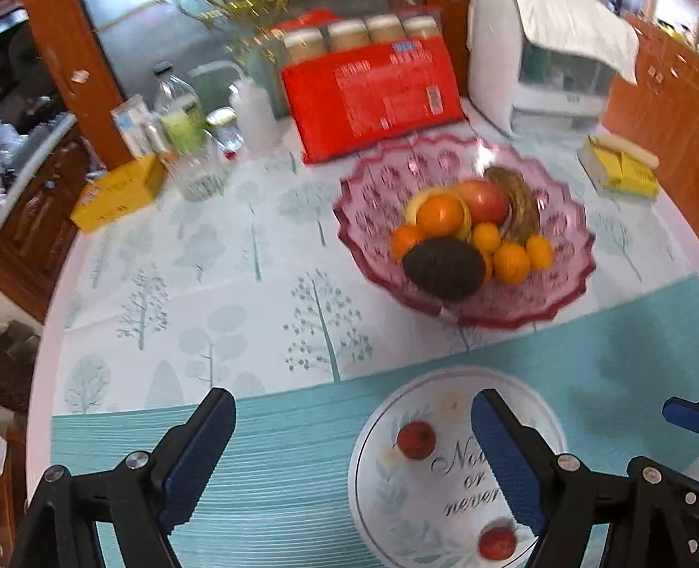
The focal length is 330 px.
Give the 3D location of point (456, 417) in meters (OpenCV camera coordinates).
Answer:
(0.095, 0.117, 0.262)

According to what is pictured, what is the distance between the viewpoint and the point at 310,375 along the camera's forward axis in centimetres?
29.7

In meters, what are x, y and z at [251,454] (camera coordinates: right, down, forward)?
(-0.089, 0.152, 0.259)

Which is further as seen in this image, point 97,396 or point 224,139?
point 224,139

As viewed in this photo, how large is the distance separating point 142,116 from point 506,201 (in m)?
0.622

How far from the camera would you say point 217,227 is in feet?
1.377

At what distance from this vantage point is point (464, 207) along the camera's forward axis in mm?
317

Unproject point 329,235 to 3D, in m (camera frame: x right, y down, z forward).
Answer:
(-0.023, -0.057, 0.389)

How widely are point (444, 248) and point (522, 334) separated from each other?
0.130 metres

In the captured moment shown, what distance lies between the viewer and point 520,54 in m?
0.342

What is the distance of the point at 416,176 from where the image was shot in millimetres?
388

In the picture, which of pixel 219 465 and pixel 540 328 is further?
pixel 540 328

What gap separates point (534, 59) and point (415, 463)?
0.545m

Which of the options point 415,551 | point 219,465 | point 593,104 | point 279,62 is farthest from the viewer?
point 593,104

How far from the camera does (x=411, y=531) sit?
8.32 inches

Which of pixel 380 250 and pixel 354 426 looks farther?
pixel 380 250

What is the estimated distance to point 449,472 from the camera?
23.7 centimetres

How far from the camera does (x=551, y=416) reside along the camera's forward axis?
0.249 meters

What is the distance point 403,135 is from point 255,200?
0.842ft

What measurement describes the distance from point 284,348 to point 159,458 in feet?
0.815

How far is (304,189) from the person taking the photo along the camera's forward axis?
44.4 centimetres

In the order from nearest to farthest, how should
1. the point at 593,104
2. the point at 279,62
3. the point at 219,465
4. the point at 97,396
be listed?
the point at 219,465 → the point at 97,396 → the point at 279,62 → the point at 593,104

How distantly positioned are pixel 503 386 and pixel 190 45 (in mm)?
705
